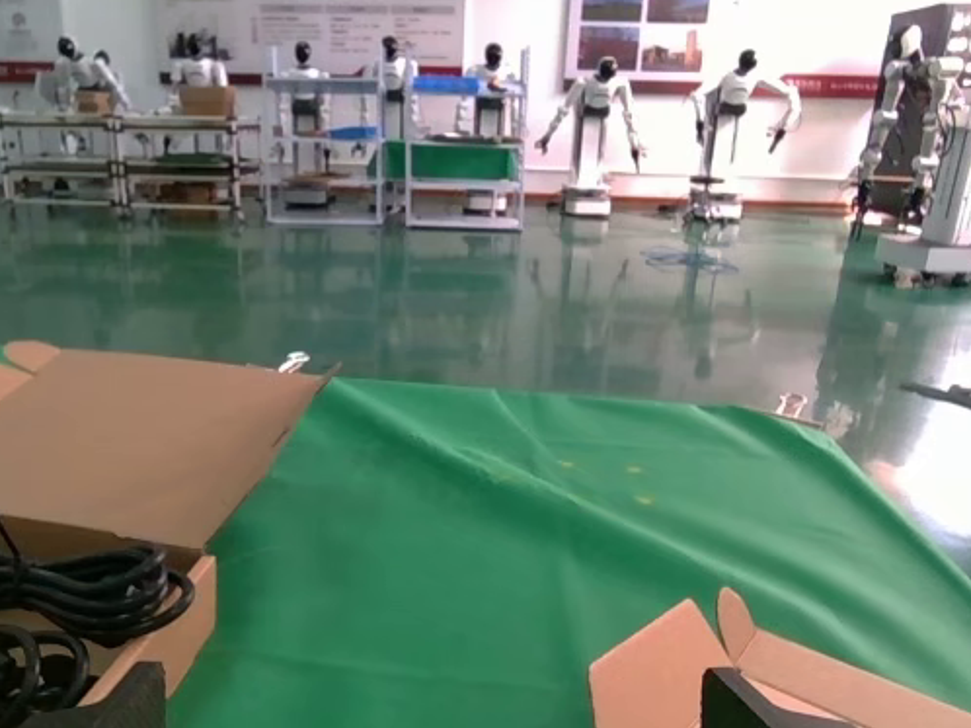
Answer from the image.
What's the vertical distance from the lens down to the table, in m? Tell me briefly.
The camera is at 0.306 meters.
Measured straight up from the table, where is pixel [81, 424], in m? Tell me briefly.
It's 0.066 meters up.
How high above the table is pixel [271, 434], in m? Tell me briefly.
It's 0.070 meters up.
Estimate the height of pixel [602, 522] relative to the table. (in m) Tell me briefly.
It's 0.000 meters up.
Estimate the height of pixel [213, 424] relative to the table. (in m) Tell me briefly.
It's 0.070 meters up.
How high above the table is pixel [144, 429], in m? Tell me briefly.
Its height is 0.067 meters.
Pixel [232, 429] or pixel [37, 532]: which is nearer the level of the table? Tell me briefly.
It's pixel [37, 532].
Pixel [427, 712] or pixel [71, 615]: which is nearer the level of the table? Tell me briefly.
Pixel [427, 712] is lower.
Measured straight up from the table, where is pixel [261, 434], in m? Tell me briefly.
Its height is 0.070 meters.
